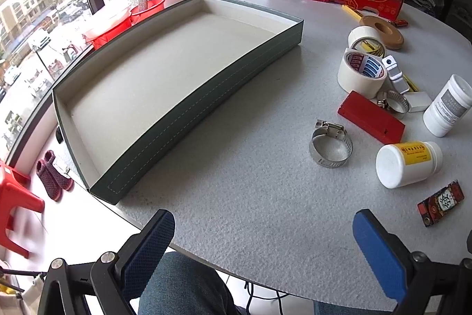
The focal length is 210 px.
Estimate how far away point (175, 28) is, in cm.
27.4
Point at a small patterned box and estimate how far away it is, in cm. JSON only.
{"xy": [440, 203], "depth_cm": 13.7}
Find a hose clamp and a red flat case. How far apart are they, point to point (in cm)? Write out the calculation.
Hose clamp: pixel (331, 148), depth ≈ 17.6 cm
Red flat case: pixel (371, 117), depth ≈ 18.2 cm
Difference across the image ≈ 5.3 cm
Depth difference = 18.2 - 17.6 = 0.6 cm
Distance = √(difference across the image² + depth difference²) = √(5.3² + 0.6²) = 5.3 cm
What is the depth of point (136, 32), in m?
0.240
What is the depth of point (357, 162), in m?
0.170
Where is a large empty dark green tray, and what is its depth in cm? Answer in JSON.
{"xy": [206, 108], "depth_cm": 18.1}
